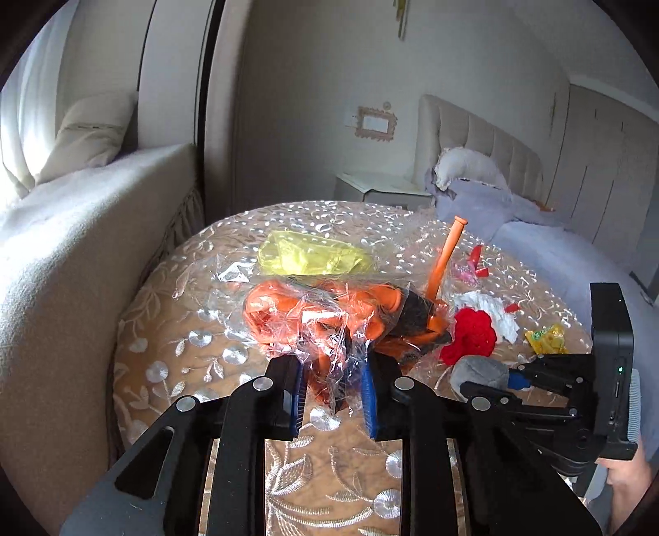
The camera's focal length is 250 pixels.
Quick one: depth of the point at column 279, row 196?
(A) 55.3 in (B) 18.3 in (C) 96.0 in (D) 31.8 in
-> (A)
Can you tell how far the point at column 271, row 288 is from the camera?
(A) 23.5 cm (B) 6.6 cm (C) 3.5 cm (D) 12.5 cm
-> (D)
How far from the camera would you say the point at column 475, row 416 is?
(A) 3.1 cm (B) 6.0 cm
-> (B)
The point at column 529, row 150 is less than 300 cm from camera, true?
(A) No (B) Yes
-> (B)
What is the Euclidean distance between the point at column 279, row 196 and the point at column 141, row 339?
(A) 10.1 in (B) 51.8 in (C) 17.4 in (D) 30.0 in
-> (B)
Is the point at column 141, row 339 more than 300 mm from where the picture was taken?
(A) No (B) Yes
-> (A)
